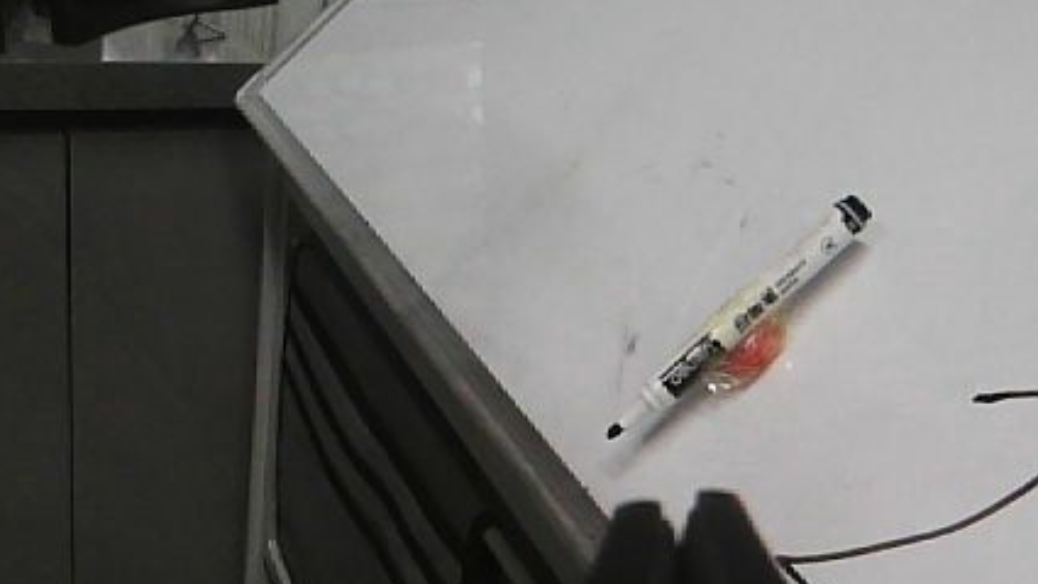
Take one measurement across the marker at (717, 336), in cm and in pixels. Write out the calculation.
Real size ≈ 13.8 cm
Opposite edges: (609, 435), (863, 206)
Apparent size = √((863 - 609)² + (435 - 206)²) = 342 px
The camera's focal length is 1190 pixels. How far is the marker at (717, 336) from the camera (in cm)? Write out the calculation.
Distance from the camera = focal length · real size / apparent size = 1190 · 13.8 / 342 = 48.0 cm
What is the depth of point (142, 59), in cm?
100.2
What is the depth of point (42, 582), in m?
1.137
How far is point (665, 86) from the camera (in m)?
0.630
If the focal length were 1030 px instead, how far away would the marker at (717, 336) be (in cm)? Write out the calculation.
Distance from the camera = focal length · real size / apparent size = 1030 · 13.8 / 342 = 41.6 cm
